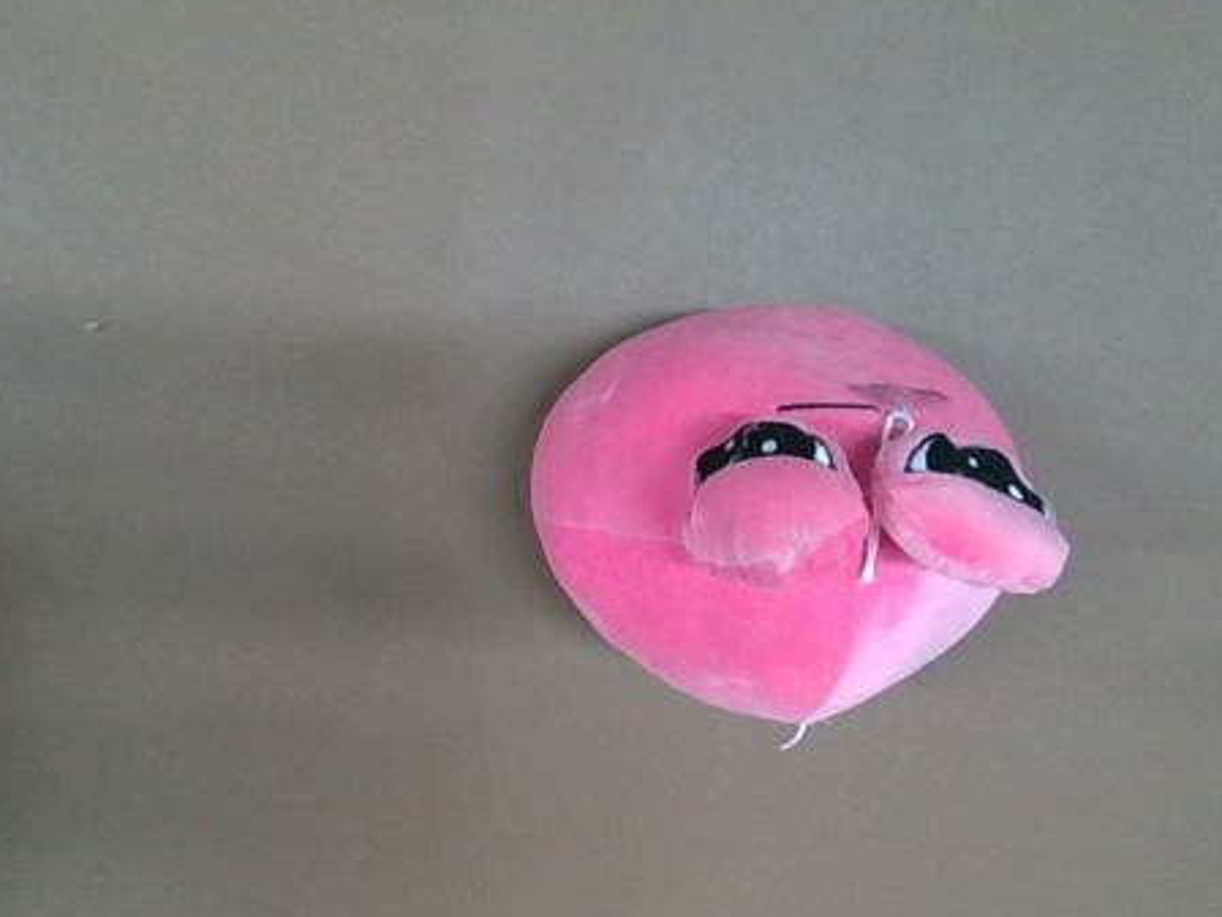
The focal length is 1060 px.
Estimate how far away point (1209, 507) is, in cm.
47.9
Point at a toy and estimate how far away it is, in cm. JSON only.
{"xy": [785, 507], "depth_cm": 28.2}
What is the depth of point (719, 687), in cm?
38.5
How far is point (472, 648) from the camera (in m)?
0.501
